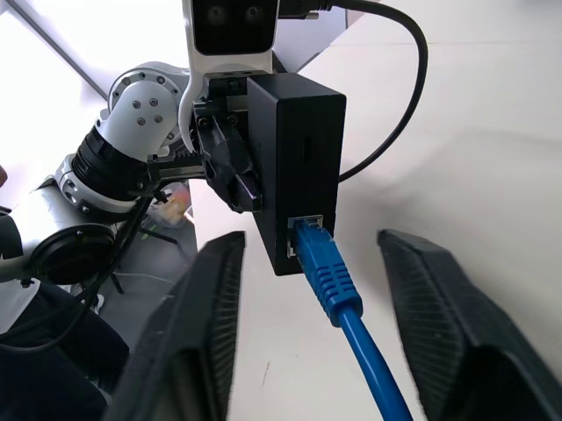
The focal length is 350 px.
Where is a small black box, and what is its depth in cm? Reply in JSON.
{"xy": [295, 114], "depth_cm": 10.6}
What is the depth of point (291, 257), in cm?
13.1
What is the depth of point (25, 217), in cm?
25.6
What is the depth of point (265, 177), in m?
0.125
